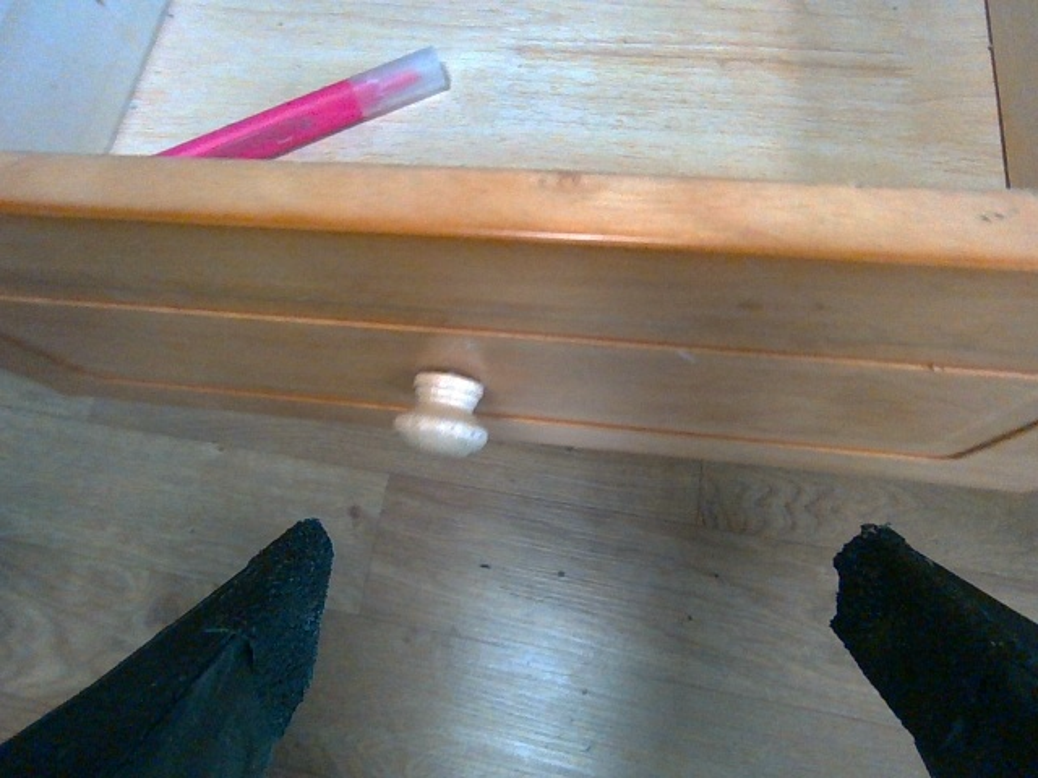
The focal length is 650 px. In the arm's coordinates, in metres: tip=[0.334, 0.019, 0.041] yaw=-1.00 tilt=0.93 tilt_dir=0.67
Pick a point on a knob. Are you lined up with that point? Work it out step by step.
Knob: pixel (440, 415)
Where the gripper would land if lowered straight down: (601, 641)
Gap right in the picture ≈ -0.035 m
Gap up in the picture ≈ 0.042 m
Picture right, in the arm's axes = (cos(yaw), sin(yaw)) = (cos(-1.00), sin(-1.00)) = (0.540, -0.841)
Picture up, in the arm's axes = (-sin(yaw), cos(yaw)) = (0.841, 0.540)
Move = gap right × picture right + gap up × picture up = -0.035 × (0.540, -0.841) + 0.042 × (0.841, 0.540) = (0.016, 0.052) m
New position = tip + move = (0.334, 0.019) + (0.016, 0.052) = (0.350, 0.071) m
Distance to move = √(0.016² + 0.052²) = 0.054 m
Lined up (within 0.02 m)? 0.054 ≥ 0.02, so no
